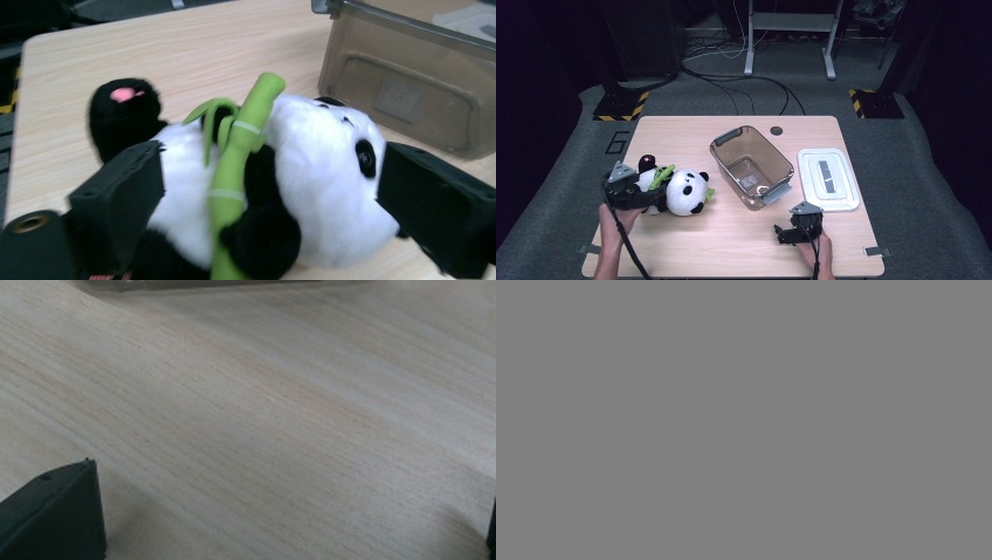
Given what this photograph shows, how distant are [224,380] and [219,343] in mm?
14

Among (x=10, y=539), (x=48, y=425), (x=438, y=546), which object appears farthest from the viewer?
(x=48, y=425)

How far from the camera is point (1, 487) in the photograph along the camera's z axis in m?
0.105

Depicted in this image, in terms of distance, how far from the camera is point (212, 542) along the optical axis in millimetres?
96

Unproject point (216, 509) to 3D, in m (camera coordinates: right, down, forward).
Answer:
(-0.008, 0.023, 0.100)

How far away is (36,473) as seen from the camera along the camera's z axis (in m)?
0.106

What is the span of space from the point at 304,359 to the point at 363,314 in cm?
2.8

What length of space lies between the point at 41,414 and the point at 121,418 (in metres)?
0.024

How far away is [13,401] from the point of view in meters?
0.119

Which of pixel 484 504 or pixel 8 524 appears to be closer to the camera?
pixel 8 524

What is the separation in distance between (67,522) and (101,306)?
0.296ft

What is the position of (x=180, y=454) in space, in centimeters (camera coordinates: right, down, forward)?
(-1.8, 1.0, 10.9)

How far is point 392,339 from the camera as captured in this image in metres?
0.127

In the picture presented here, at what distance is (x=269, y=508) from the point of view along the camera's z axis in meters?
0.100

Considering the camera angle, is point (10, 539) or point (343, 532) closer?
point (10, 539)

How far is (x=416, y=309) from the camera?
13.3cm

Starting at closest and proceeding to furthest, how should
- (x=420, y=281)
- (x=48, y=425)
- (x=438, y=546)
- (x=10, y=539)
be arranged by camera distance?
(x=10, y=539)
(x=438, y=546)
(x=48, y=425)
(x=420, y=281)

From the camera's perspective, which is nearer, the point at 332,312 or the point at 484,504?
the point at 484,504

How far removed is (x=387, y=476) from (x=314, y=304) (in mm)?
64

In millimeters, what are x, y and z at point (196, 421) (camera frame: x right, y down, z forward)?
(-14, 1, 114)

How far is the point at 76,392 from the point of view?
0.120m

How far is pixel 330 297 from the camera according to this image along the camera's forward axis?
0.137m
